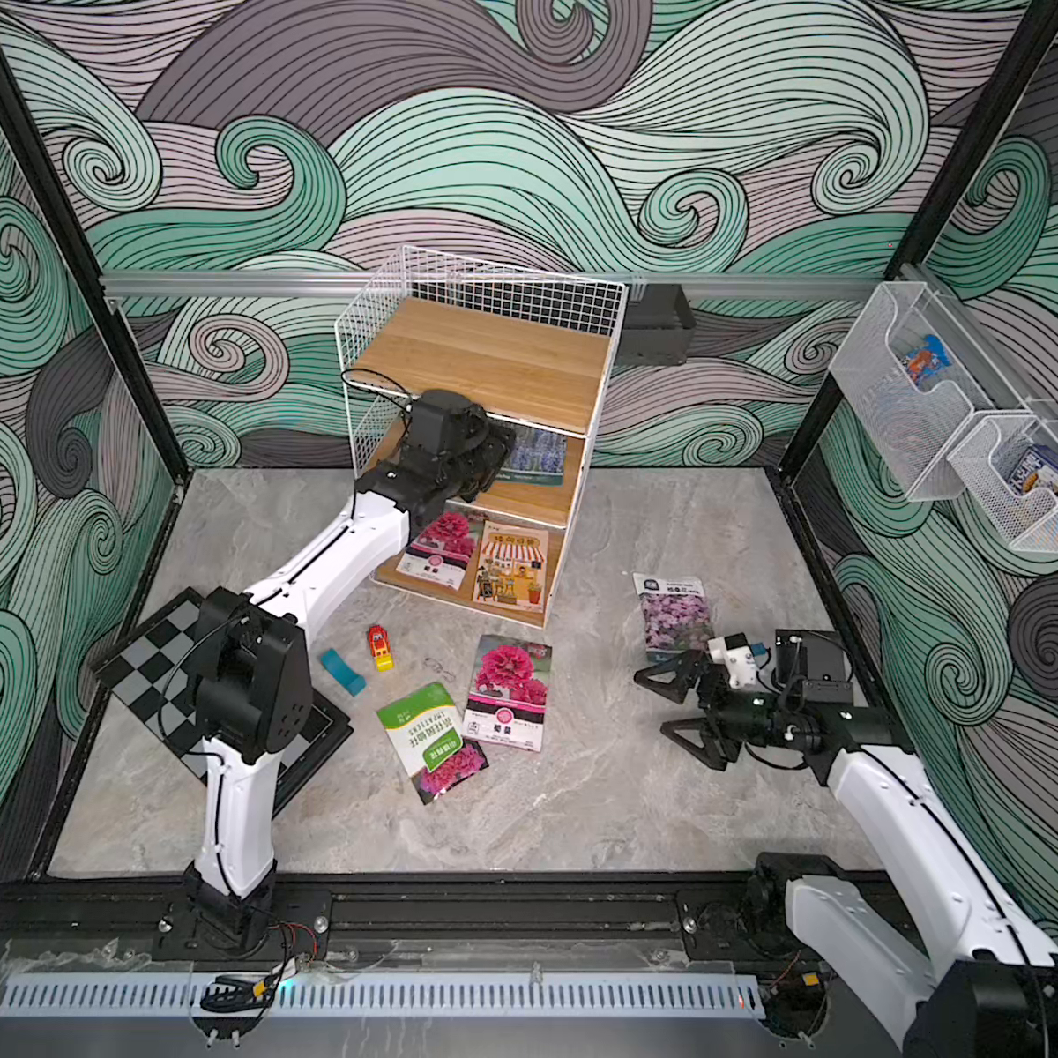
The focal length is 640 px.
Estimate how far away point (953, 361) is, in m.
0.825
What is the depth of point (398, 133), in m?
0.837
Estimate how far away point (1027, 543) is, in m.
0.661
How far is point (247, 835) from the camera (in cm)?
60.4
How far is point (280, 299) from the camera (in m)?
1.021
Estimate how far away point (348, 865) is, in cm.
79.7
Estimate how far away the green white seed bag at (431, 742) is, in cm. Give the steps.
True size ≈ 10.5 cm
Opposite edges: (397, 759), (465, 725)
Size in pixels = √((465 − 397)² + (759 − 725)²) = 76 px
Depth = focal length × true size / size in pixels = 640 × 10.5 / 76 = 88.4 cm
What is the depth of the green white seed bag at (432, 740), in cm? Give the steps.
True size ≈ 14.5 cm
Opposite edges: (409, 694), (455, 786)
Size in pixels = √((455 − 409)² + (786 − 694)²) = 103 px
Depth = focal length × true size / size in pixels = 640 × 14.5 / 103 = 90.1 cm
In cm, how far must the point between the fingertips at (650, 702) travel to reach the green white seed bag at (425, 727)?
31.1
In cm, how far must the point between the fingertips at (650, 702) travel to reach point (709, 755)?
9.0
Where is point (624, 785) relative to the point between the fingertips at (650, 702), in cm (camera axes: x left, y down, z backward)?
1.7, 12.7, -5.6
